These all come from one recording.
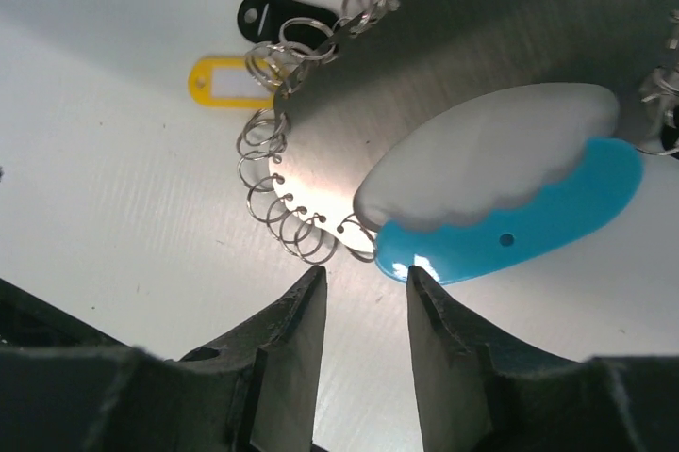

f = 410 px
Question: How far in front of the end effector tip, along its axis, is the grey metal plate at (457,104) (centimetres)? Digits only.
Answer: 6.3

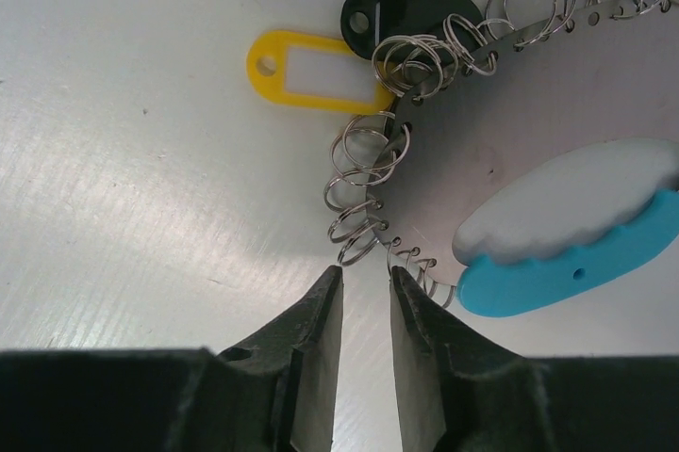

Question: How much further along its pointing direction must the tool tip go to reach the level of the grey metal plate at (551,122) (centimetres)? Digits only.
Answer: 4.7

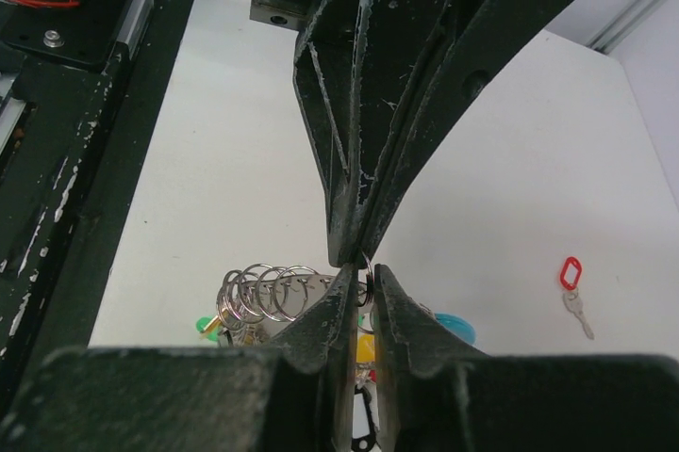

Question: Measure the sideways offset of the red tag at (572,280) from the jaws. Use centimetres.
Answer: right by 22.9

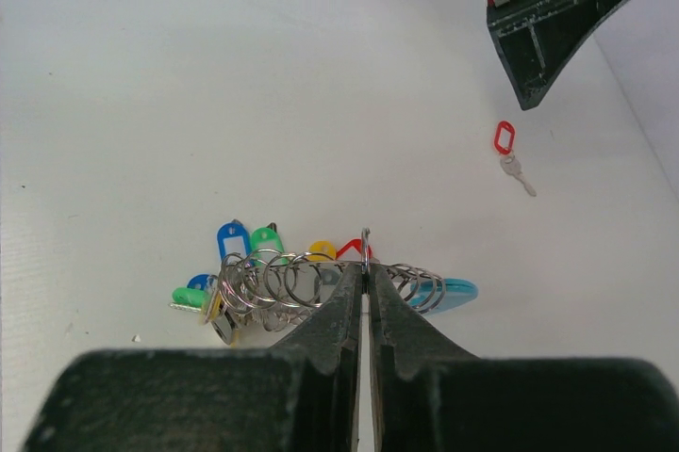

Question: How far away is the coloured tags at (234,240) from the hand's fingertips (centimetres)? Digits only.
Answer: 18.6

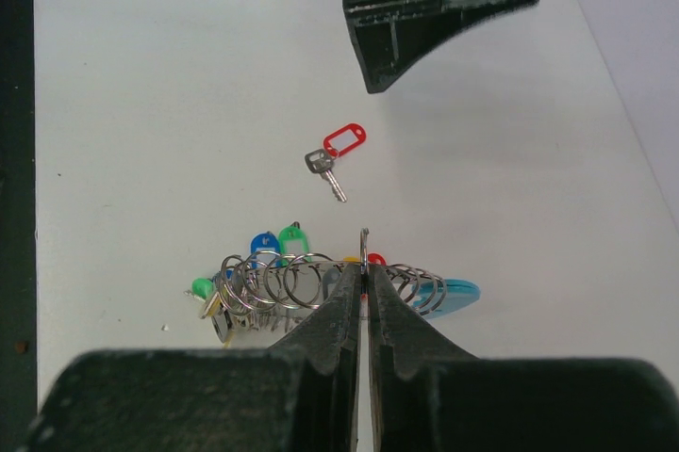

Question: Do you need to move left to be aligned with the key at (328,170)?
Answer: Yes.

